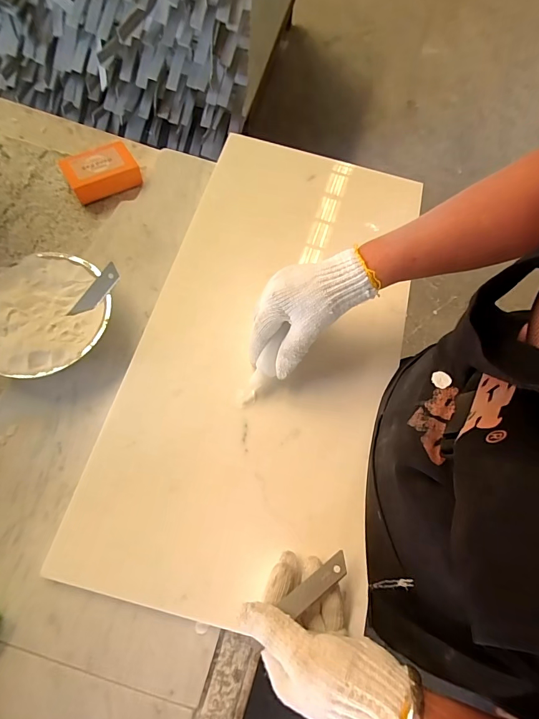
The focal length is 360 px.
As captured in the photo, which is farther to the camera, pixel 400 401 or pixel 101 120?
pixel 101 120

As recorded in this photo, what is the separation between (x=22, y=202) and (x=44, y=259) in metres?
0.157

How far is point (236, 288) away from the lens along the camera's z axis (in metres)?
0.463

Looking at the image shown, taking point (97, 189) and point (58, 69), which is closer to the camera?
point (97, 189)

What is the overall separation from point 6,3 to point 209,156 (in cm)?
76.9

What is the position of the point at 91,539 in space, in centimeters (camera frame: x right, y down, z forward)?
(-17.2, 17.4, 34.9)

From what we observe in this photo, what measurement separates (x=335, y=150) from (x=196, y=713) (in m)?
2.112

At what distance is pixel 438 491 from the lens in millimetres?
266

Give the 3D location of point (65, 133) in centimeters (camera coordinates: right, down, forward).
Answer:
(-31.5, -34.9, 56.0)

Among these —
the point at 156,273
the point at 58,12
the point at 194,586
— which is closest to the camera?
the point at 194,586

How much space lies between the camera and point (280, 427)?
0.398m

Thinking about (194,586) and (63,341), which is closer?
(194,586)

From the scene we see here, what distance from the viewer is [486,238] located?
332 millimetres

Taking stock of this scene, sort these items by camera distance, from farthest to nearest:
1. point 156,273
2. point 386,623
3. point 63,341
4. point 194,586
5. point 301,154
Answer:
1. point 301,154
2. point 156,273
3. point 63,341
4. point 194,586
5. point 386,623

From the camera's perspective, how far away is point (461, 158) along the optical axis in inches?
73.52

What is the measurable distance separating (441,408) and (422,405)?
14mm

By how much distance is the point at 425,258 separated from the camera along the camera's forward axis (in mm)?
345

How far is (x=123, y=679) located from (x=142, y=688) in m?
0.018

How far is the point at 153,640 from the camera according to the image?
1.090ft

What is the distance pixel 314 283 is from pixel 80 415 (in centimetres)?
28.9

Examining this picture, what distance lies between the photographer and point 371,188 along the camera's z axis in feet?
1.788

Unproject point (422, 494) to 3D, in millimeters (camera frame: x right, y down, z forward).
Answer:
(115, 102, 274)

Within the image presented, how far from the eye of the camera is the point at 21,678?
12.35 inches
